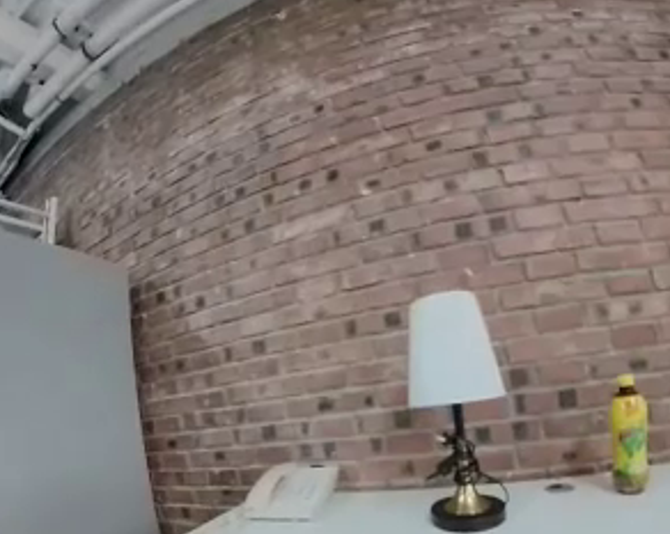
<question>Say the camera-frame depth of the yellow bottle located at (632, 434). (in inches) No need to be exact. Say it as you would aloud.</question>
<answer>seventeen inches</answer>
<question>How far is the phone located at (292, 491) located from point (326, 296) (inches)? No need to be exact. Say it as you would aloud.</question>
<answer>nineteen inches</answer>
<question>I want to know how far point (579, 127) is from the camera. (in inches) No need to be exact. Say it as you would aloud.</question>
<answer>thirty-two inches</answer>
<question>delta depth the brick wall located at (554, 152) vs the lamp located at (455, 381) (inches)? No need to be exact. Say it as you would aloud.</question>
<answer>thirteen inches</answer>
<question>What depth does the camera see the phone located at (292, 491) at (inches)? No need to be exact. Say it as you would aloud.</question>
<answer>twenty-five inches</answer>
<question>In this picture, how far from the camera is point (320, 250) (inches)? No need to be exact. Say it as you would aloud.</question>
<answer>thirty-six inches</answer>
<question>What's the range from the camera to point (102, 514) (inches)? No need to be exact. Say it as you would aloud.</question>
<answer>twenty-five inches</answer>
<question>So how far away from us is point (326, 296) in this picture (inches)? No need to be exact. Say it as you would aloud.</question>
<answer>thirty-four inches</answer>
